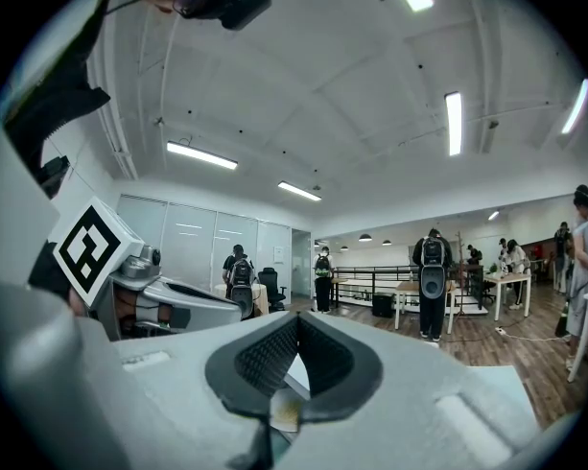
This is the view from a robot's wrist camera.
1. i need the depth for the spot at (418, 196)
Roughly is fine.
2.8 m
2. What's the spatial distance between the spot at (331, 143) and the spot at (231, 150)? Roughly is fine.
2.2 m
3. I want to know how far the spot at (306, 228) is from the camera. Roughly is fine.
5.1 m
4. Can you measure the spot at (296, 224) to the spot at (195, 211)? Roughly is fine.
3.0 m
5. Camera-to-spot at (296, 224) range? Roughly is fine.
4.9 m
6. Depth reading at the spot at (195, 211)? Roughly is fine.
3.0 m
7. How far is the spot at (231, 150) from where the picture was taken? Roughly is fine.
3.0 m
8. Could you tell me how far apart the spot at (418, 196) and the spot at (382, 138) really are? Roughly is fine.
1.6 m
